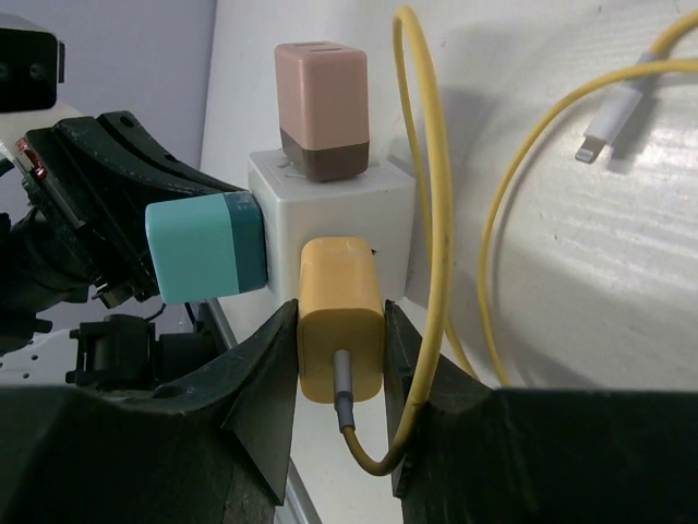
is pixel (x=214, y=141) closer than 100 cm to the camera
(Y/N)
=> Y
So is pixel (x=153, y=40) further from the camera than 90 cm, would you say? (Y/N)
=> N
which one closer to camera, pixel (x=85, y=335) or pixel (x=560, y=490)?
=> pixel (x=560, y=490)
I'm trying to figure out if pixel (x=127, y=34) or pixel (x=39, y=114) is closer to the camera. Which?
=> pixel (x=39, y=114)
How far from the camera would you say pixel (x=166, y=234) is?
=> 17.0 cm
